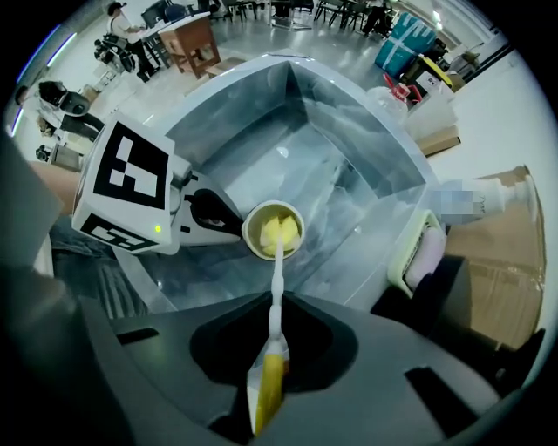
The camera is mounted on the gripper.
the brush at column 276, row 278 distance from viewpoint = 115 millimeters.
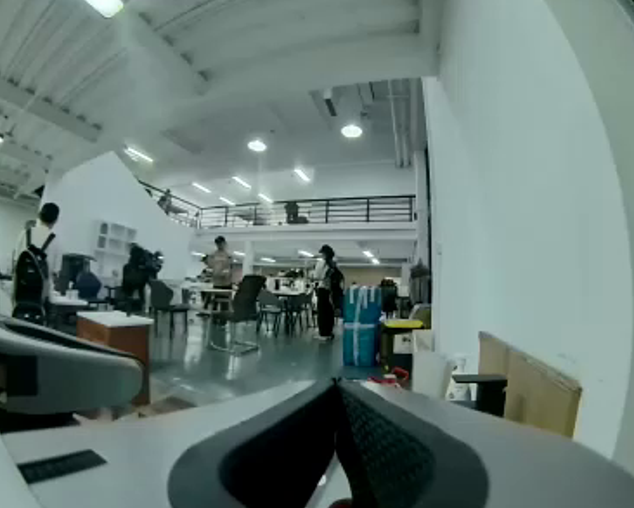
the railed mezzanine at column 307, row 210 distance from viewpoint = 5279 millimeters.
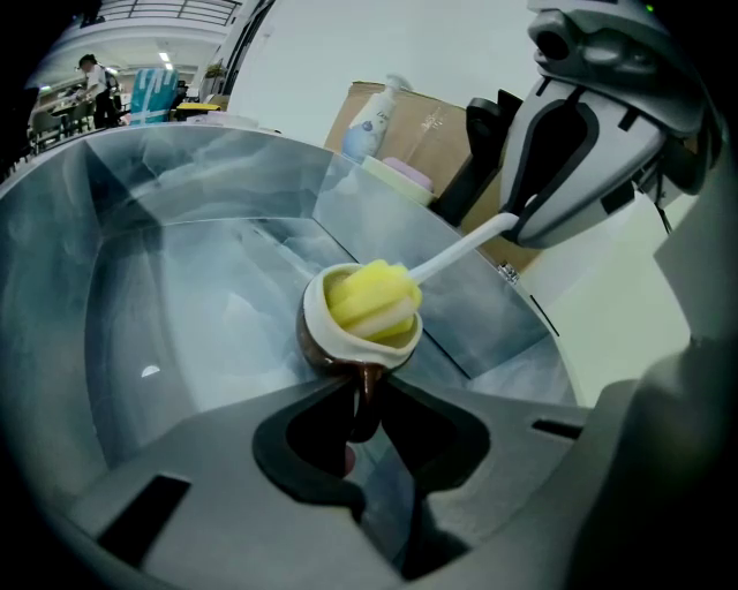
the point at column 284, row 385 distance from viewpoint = 119 millimeters.
